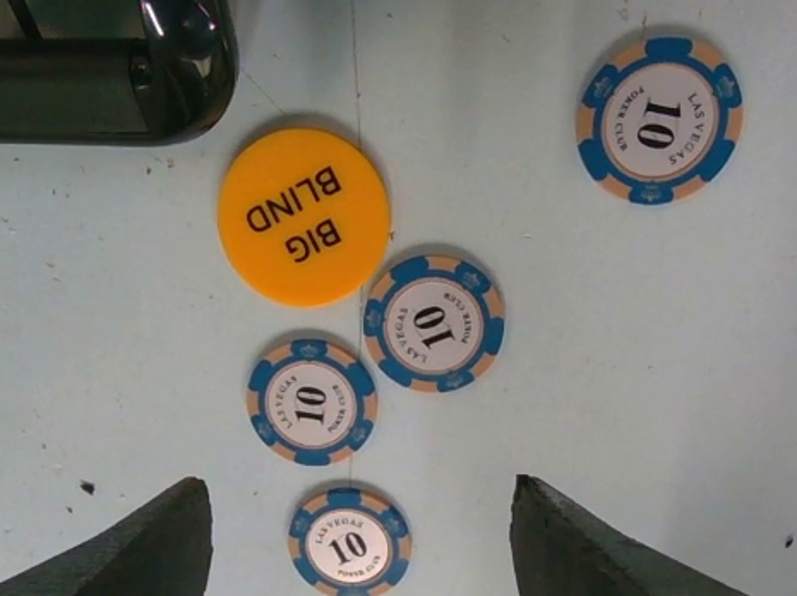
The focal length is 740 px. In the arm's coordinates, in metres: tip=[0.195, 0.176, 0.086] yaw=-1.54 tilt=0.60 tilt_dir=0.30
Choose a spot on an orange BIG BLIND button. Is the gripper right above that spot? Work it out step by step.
Orange BIG BLIND button: pixel (304, 192)
Where the gripper would land: (406, 392)
Error right in the image ≈ -0.028 m
Error up in the image ≈ 0.057 m
Image right, in the arm's axes = (cos(yaw), sin(yaw)) = (cos(-1.54), sin(-1.54)) = (0.031, -1.000)
Image up, in the arm's axes = (-sin(yaw), cos(yaw)) = (1.000, 0.031)
Move = error right * image right + error up * image up = -0.028 * (0.031, -1.000) + 0.057 * (1.000, 0.031) = (0.056, 0.030) m
Goal = tip + move = (0.195, 0.176) + (0.056, 0.030) = (0.251, 0.206) m
Distance to move = sqrt(0.056^2 + 0.030^2) = 0.064 m
Lined up (within 0.02 m)? 0.064 >= 0.02, so no
